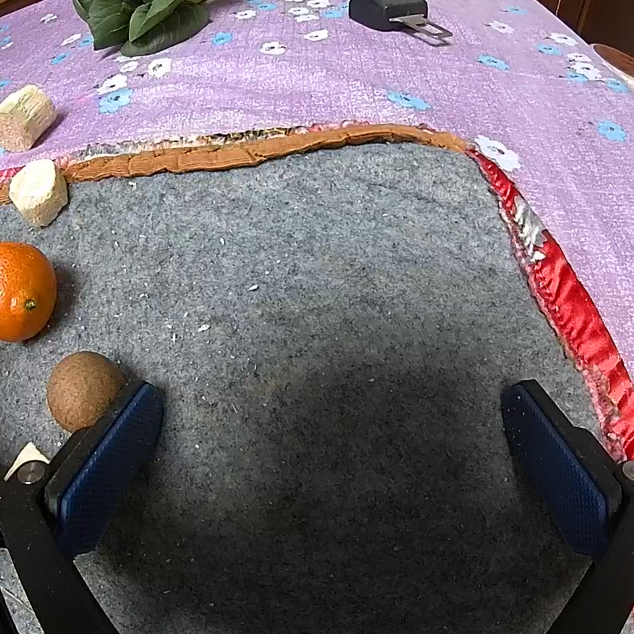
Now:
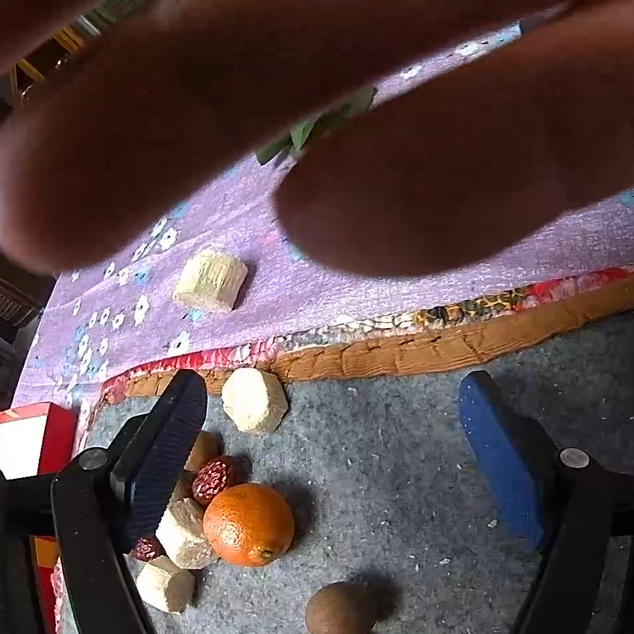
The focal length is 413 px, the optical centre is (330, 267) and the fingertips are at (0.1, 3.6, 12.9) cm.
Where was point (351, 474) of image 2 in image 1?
[115, 255]
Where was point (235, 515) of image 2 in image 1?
[1, 263]
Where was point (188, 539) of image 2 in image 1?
out of view
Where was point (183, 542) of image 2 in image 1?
out of view
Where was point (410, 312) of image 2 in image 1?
[197, 135]
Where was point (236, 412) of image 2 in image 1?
[20, 195]
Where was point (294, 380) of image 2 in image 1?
[80, 180]
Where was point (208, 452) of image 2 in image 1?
out of view
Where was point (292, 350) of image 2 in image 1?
[83, 159]
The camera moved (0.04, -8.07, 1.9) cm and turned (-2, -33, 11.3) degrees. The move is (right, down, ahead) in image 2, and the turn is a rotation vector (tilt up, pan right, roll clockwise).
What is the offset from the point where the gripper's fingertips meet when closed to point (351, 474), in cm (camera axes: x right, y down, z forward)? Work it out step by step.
Same point in image 1: (115, 255)
Lens distortion: too large to triangulate
Depth by eye ≈ 14.1 cm
Right of the camera ≈ 0.8 cm
Down from the camera ≈ 7.8 cm
Offset = (right, down, depth) − fingertips = (0.8, 7.8, 14.1) − (0.1, 3.6, 12.9) = (0.7, 4.2, 1.2) cm
Would closing now pinch that exact spot? no
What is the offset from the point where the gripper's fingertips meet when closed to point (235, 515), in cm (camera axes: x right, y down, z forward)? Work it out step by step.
Same point in image 1: (1, 263)
Lens distortion: too large to triangulate
Depth by eye ≈ 12.5 cm
Right of the camera ≈ -3.4 cm
Down from the camera ≈ 8.8 cm
Offset = (right, down, depth) − fingertips = (-3.4, 8.8, 12.5) − (0.1, 3.6, 12.9) = (-3.5, 5.2, -0.4) cm
Would closing now pinch that exact spot? no
